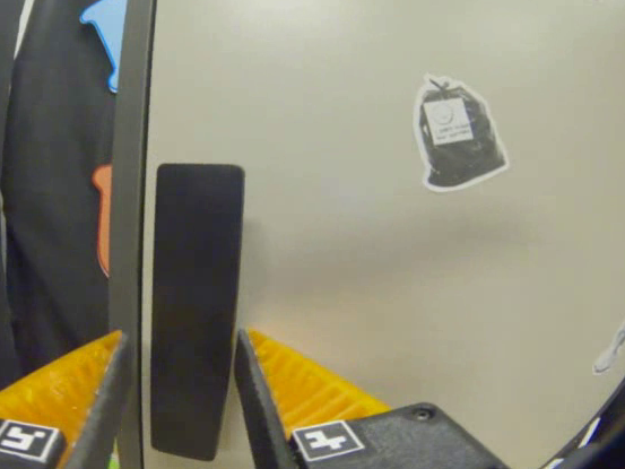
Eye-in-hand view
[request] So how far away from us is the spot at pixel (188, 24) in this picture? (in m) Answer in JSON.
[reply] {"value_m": 0.144}
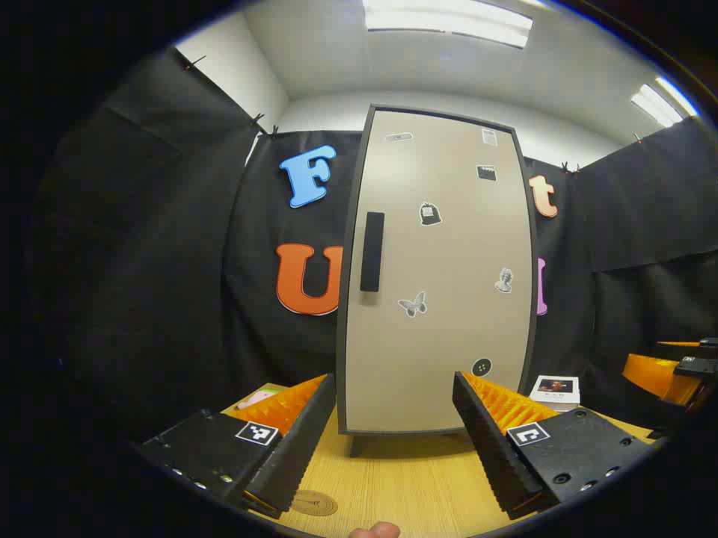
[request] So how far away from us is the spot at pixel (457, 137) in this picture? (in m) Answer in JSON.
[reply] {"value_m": 0.424}
